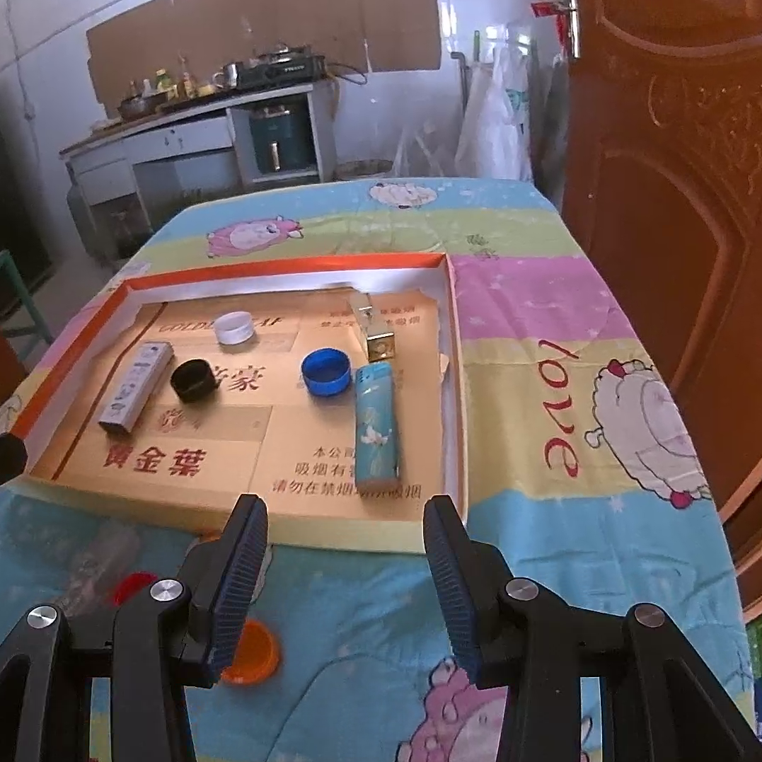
If the rule is 'grab the blue cap at (327, 372) unless it is closer to the camera than the orange cap at (256, 656)', should the blue cap at (327, 372) be grabbed?
yes
Suppose another picture is butted against this photo's left edge. Is the orange cap at (256, 656) nearer that shared border than the opposite edge?
yes
Suppose the orange cap at (256, 656) is pushed on its right side, camera view. Does it slide toward the teal lighter?
no
Starting a slow downward pan at the top of the picture, which would a viewer see before the other: the orange cap at (256, 656) or the teal lighter?
the teal lighter
